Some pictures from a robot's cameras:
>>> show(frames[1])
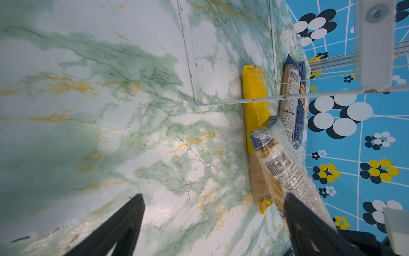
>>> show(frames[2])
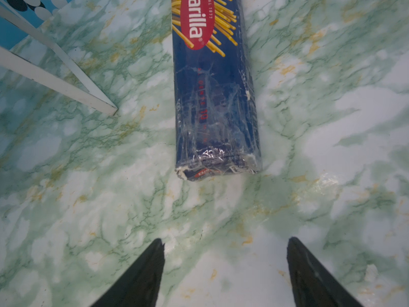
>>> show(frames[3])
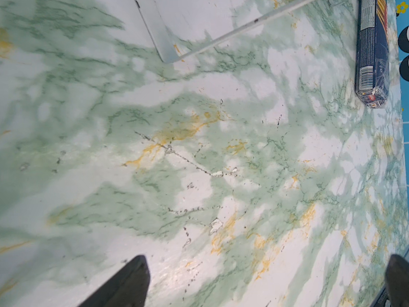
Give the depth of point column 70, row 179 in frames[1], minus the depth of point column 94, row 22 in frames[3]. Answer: -0.039m
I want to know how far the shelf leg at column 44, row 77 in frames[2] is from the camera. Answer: 0.163m
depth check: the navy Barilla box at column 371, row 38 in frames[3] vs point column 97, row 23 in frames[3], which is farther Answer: The navy Barilla box at column 371, row 38 in frames[3]
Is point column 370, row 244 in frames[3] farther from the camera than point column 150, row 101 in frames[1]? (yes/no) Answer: Yes
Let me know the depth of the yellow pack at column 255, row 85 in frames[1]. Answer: 0.250m
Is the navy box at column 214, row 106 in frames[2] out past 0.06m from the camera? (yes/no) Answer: Yes
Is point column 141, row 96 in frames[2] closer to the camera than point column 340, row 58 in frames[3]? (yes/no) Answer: Yes
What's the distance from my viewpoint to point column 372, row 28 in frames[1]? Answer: 0.076m
